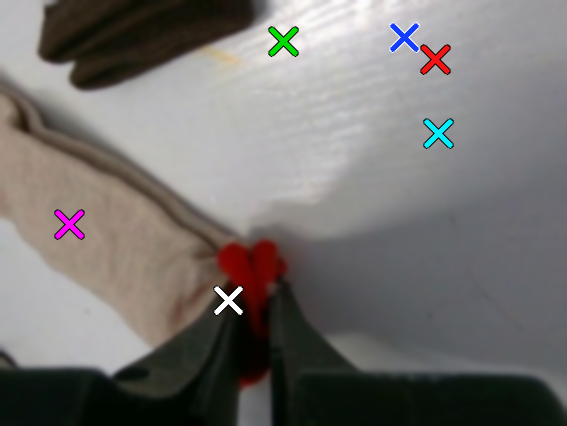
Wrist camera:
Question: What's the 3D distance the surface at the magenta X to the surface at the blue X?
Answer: approximately 15.6 cm

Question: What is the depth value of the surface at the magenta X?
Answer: approximately 19.2 cm

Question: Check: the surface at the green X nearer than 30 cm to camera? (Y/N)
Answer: Y

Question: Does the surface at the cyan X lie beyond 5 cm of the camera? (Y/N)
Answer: Y

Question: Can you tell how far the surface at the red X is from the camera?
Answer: approximately 9.8 cm

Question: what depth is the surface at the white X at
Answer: approximately 12.0 cm

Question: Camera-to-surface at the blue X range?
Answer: approximately 9.9 cm

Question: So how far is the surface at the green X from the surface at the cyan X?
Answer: approximately 4.4 cm

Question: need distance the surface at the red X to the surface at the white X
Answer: approximately 7.6 cm

